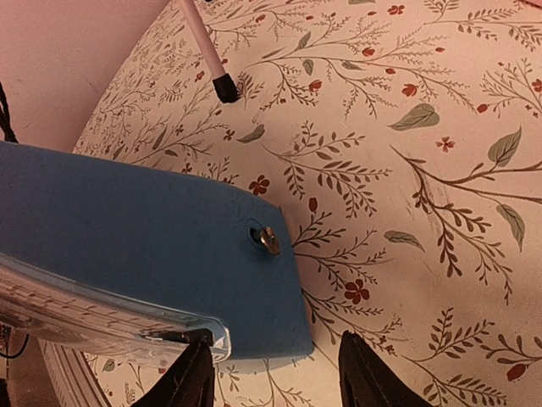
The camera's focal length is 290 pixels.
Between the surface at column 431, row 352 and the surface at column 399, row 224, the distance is 7.3 cm.
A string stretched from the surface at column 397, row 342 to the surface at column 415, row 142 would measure 11.7 cm.
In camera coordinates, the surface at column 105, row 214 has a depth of 10.1 cm.
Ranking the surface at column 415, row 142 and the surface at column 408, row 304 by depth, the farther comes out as the surface at column 415, row 142.
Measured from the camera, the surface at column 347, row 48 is 21.7 cm away.
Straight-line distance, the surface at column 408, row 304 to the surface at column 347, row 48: 20.2 cm.
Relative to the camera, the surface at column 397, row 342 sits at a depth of 12.9 cm.
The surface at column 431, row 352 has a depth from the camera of 11.8 cm.
